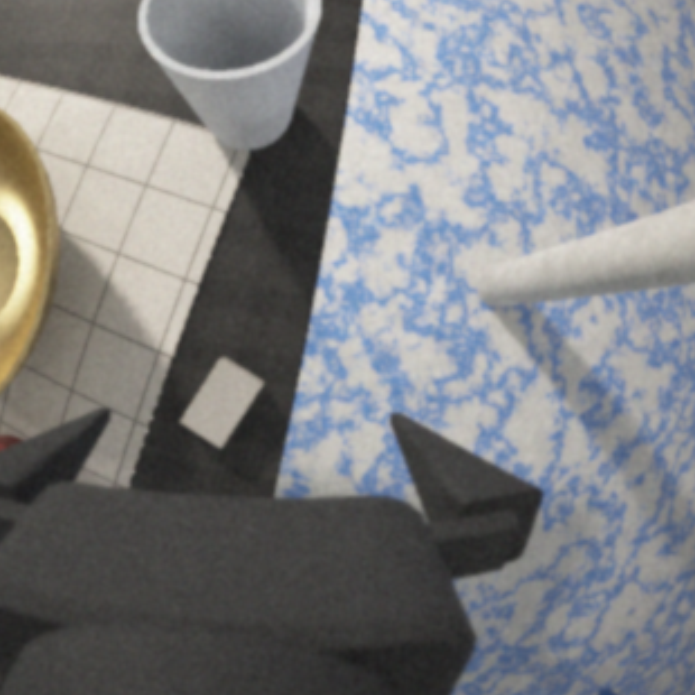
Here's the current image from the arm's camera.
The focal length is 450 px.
Input: How far does point 10,41 lie from the point of view of this shot?
Output: I'd estimate 19.5 cm.
Input: How much distance separates the camera from the block at 223,402?
Output: Roughly 21.8 cm from the viewpoint.
Input: What's the depth to point 119,144?
Output: 21.4 cm from the camera.
Input: Identify the one closer to the camera: point 626,606 or the cup at 229,32.
Output: The cup at 229,32, by the look of it.
Input: Camera-to-point 202,281 range?
Output: 22.7 cm.
Input: How long would a straight line from the cup at 229,32 to point 119,144 be?
Output: 9.3 cm
Input: Who's farther from the camera here, point 110,28 or point 474,113?
Output: The more distant is point 474,113.
